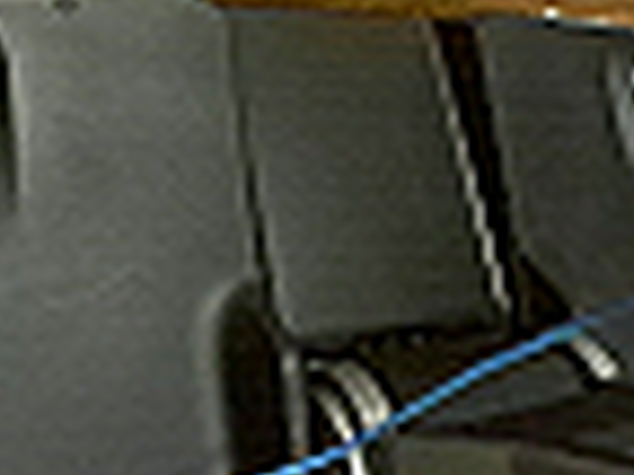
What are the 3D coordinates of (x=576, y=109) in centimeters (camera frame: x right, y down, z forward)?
(20.7, -10.2, 61.1)

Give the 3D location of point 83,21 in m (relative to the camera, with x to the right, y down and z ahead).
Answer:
(-0.131, -0.125, 0.486)

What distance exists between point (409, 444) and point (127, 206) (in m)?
0.212

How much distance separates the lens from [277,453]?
45.9 cm

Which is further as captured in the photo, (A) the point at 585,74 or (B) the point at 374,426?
(A) the point at 585,74

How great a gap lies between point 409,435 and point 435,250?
0.218 metres

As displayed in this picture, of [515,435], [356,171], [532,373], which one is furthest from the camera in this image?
[356,171]

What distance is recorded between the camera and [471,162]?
23.63 inches

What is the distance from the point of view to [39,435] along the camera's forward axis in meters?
0.446

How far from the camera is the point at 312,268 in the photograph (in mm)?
536

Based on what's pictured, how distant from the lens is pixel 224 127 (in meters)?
0.503

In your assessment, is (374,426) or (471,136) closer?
(374,426)

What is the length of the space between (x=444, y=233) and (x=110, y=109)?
0.243 m

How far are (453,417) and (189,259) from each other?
6.95 inches

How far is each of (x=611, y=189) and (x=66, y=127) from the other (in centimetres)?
39.6

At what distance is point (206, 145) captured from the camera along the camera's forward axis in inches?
19.57

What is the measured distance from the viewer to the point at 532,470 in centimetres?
31.4

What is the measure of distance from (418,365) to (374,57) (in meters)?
0.268

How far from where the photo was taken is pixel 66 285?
0.461 metres

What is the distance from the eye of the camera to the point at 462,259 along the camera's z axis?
58.1 centimetres

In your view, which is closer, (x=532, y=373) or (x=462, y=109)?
(x=532, y=373)

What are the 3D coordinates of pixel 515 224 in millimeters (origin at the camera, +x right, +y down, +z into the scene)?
(144, -10, 569)

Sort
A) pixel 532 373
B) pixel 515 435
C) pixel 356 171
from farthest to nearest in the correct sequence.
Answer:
pixel 356 171
pixel 532 373
pixel 515 435
